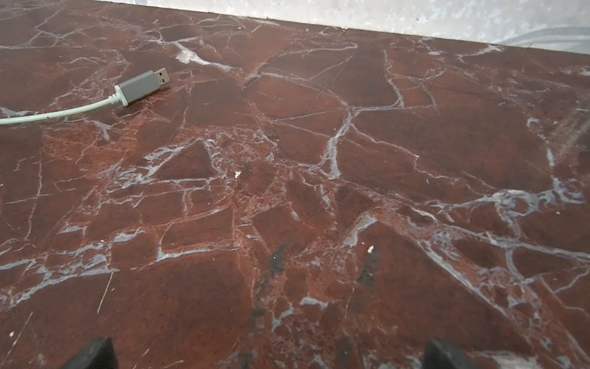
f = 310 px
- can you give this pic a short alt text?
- usb cable on a reddish-brown marbled surface
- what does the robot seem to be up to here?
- maybe reaching for a cable
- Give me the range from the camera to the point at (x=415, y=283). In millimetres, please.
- approx. 190 millimeters
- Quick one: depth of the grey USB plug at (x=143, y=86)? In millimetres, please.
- approx. 267 millimeters
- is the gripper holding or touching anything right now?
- no, it doesn't seem to be holding or touching anything.
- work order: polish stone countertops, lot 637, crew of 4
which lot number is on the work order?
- lot 637
